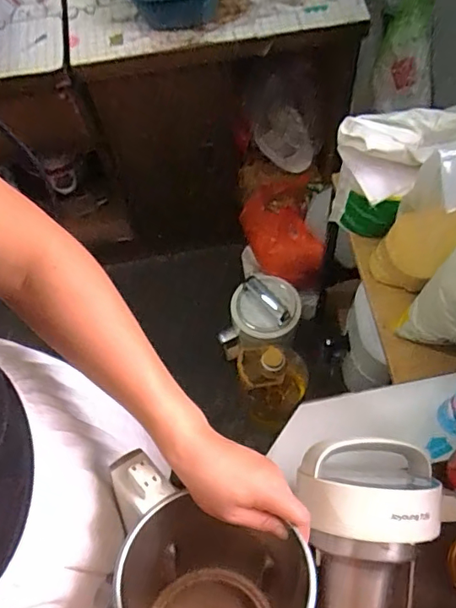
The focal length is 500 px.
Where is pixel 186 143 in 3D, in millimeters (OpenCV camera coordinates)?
(-90, -356, 1259)

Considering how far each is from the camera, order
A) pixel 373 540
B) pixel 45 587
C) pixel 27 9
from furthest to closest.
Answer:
pixel 27 9
pixel 373 540
pixel 45 587

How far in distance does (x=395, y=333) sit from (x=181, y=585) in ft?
1.538

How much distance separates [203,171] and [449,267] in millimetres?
842

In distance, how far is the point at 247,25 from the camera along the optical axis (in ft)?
3.468

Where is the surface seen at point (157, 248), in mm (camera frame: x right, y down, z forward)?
(-198, -138, 1524)

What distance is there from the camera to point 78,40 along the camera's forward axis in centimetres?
106.1

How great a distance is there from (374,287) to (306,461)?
0.392 m

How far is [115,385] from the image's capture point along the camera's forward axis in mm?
393

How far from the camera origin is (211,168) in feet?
4.421

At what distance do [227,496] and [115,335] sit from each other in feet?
0.511

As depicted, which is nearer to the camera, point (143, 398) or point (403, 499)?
point (143, 398)

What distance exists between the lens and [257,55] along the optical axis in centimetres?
108.4

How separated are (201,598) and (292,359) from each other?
0.735 m

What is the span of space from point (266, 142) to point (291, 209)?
22.0 centimetres

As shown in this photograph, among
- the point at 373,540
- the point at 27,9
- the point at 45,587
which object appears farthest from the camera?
the point at 27,9

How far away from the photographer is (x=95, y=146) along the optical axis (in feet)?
4.125

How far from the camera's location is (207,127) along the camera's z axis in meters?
1.226

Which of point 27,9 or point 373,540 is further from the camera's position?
point 27,9

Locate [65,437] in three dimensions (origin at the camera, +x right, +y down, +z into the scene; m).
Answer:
(-0.140, 0.122, 0.433)

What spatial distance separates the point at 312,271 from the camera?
1.394 metres

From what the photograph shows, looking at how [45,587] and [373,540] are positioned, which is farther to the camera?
[373,540]

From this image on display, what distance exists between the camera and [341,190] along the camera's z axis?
2.683 feet
